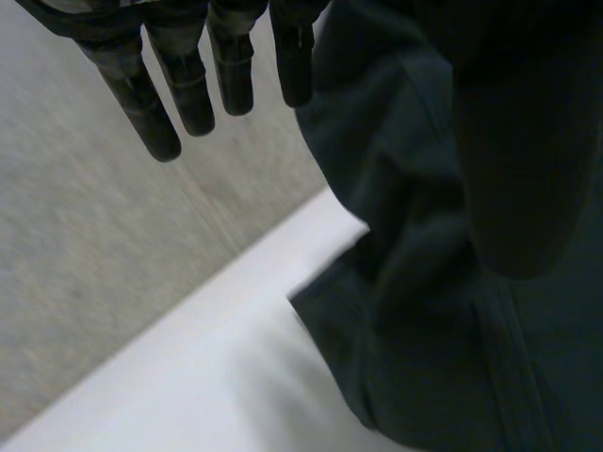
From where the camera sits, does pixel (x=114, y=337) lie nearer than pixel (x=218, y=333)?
no
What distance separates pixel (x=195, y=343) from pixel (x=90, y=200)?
about 0.245 m
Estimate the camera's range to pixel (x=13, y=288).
about 0.461 m
